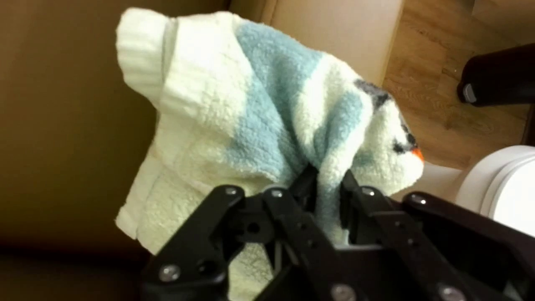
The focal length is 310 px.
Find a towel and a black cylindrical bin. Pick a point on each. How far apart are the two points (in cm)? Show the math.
Towel: at (268, 108), depth ≈ 15.2 cm
Black cylindrical bin: at (496, 82), depth ≈ 106.6 cm
Offset in the image plane ≈ 81.9 cm
Depth offset = 106.6 - 15.2 = 91.4 cm
Distance = √(offset in the image plane² + depth offset²) = √(81.9² + 91.4²) = 122.7 cm
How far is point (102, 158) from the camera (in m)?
0.365
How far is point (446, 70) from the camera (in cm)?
114.7
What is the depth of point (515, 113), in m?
1.293
